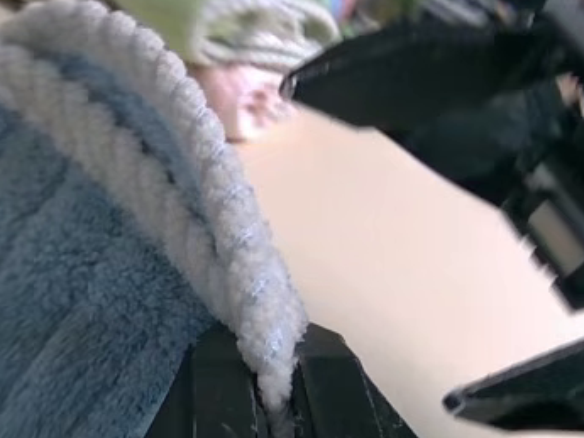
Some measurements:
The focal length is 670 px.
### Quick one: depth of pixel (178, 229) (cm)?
Maybe 8.9 cm.

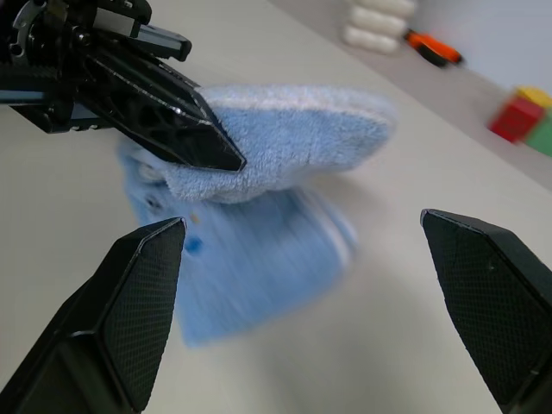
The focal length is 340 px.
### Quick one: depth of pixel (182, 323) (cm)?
Maybe 18.9 cm.

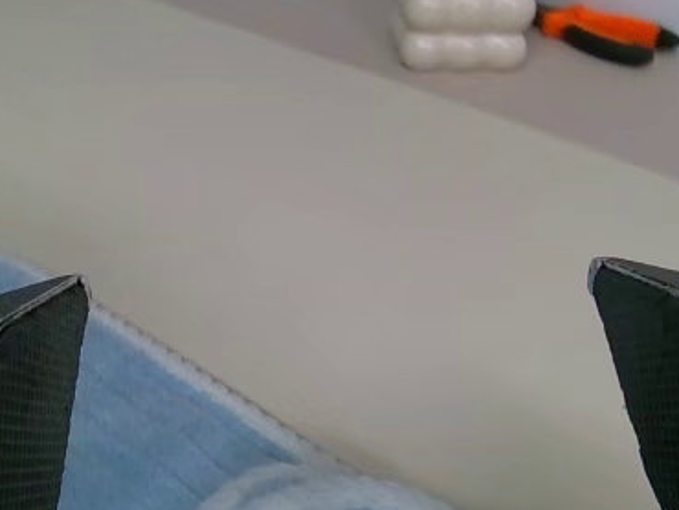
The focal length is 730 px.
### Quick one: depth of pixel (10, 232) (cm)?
Maybe 30.5 cm.

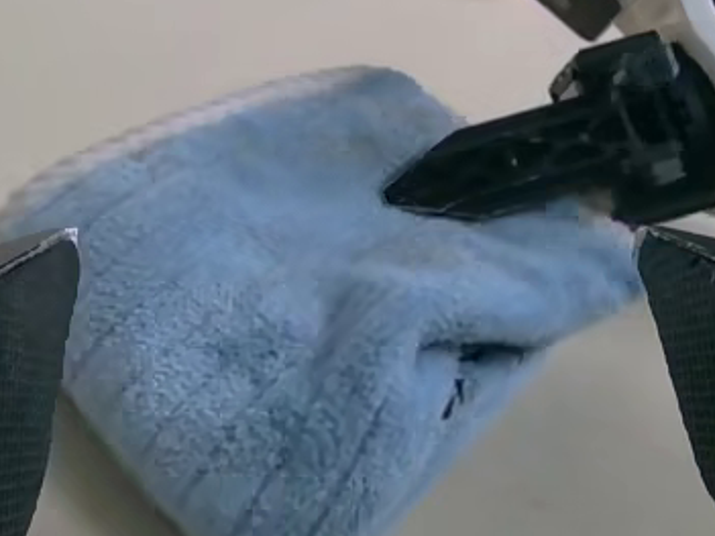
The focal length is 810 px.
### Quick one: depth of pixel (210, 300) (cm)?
Maybe 18.6 cm.

